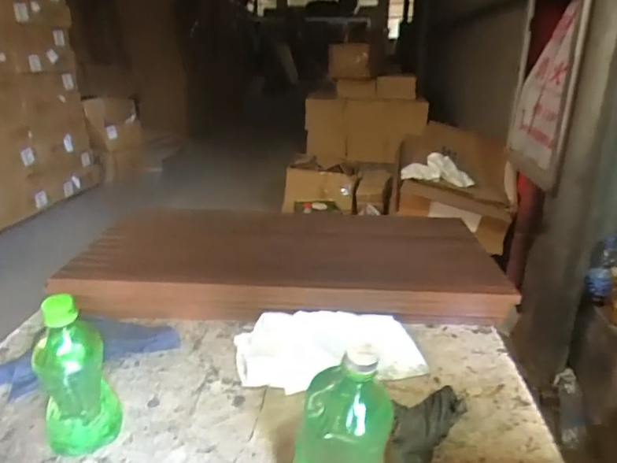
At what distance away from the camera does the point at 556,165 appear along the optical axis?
6.599 ft

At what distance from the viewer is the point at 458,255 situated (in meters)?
0.936

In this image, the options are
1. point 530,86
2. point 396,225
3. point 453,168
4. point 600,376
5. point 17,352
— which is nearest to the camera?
point 17,352

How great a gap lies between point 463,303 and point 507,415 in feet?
0.667

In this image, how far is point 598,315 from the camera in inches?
68.01

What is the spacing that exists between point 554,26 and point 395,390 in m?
2.302

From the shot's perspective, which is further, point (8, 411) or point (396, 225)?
point (396, 225)

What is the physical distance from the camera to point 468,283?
810mm

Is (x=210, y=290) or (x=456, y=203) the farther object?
(x=456, y=203)

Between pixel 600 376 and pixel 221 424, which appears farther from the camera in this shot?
pixel 600 376

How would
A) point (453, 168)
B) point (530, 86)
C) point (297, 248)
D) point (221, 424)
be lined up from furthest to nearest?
point (453, 168), point (530, 86), point (297, 248), point (221, 424)

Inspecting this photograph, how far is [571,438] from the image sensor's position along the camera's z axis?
1.582 meters

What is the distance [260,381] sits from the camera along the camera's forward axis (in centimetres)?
65.6

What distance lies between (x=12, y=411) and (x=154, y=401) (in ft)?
0.580

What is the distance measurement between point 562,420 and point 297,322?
1.406 metres

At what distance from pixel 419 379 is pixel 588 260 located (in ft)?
4.720

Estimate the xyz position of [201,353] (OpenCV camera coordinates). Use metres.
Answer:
(-0.166, 0.188, 0.739)

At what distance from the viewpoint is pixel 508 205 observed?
2.601 m

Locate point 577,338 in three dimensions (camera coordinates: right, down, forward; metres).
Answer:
(1.044, 0.414, 1.852)

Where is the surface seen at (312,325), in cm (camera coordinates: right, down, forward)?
(0.7, 15.2, 76.9)

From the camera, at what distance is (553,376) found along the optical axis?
190.0 centimetres

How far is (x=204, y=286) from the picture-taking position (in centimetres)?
78.7

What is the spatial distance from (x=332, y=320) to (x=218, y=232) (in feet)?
1.034
